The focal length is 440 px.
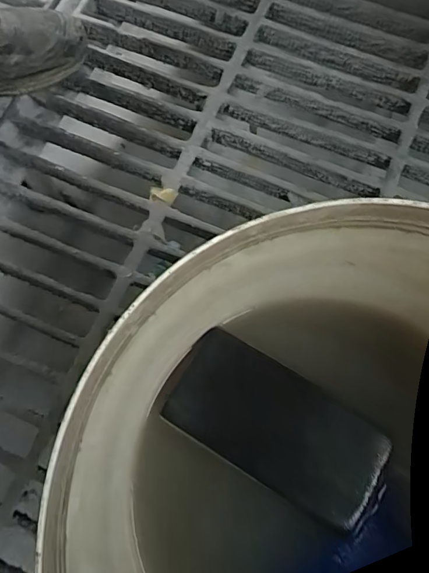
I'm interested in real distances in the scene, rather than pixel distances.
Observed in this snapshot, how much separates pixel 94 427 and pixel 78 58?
48.9 centimetres

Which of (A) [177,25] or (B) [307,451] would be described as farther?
(A) [177,25]

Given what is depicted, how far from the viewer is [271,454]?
0.257 metres

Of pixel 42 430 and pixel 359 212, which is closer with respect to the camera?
pixel 359 212

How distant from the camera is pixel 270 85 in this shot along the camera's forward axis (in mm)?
543

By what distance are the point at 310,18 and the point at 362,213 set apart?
497mm

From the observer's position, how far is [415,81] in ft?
1.791

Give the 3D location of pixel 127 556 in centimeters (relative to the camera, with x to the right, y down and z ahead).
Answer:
(-4.7, 14.7, 23.9)

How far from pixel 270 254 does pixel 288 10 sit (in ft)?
1.636

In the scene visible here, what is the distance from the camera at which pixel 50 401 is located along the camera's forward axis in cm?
42.9

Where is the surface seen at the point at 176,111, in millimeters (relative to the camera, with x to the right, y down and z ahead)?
(-46, -212, 532)

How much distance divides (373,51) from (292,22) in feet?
0.367

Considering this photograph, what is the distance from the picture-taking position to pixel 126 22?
1.932ft

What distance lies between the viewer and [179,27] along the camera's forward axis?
58.0 cm

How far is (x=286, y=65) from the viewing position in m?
0.565

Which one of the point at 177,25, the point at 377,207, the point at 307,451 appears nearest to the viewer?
the point at 377,207

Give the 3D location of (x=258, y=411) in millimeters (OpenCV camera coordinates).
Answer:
(26, 75, 264)

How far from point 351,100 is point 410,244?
1.320 feet

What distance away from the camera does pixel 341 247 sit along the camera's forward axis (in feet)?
0.759

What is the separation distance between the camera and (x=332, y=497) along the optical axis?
255 millimetres

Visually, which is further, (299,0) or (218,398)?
(299,0)

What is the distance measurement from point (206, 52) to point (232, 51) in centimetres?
3.4

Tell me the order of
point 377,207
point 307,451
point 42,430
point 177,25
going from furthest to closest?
point 177,25 > point 42,430 > point 307,451 > point 377,207
